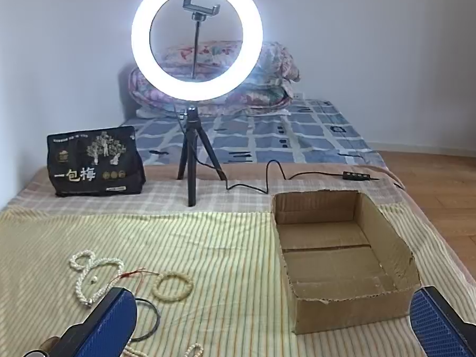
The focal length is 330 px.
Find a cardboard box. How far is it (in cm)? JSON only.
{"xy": [352, 271], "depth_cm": 47.6}
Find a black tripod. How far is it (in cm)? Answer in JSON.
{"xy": [193, 132], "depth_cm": 66.8}
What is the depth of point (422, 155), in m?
1.977
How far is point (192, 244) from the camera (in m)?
0.536
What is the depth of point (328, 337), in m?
0.368
